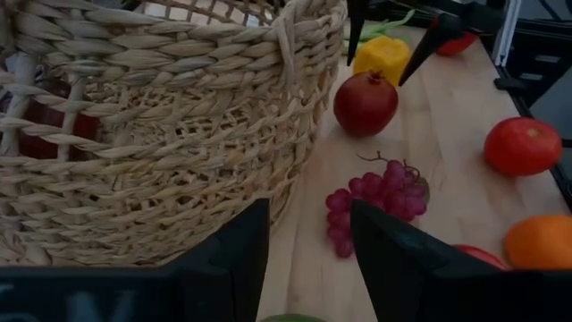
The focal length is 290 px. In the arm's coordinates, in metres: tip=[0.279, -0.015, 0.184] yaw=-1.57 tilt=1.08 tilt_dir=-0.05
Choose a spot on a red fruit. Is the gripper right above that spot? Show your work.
Red fruit: at (366, 99)
Spot straight below the gripper: below the picture
Error right in the picture: about 0.096 m
Error up in the picture: about 0.238 m
Picture right, in the arm's axes = (cos(yaw), sin(yaw)) = (cos(-1.57), sin(-1.57)) = (0.001, -1.000)
Picture up, in the arm's axes = (-sin(yaw), cos(yaw)) = (1.000, 0.001)
Move = error right * picture right + error up * picture up = 0.096 * (0.001, -1.000) + 0.238 * (1.000, 0.001) = (0.238, -0.096) m
Target = tip + move = (0.279, -0.015) + (0.238, -0.096) = (0.517, -0.111) m
Distance to move = sqrt(0.238^2 + (-0.096)^2) = 0.257 m
Lined up (within 0.02 m)? 0.257 >= 0.02, so no
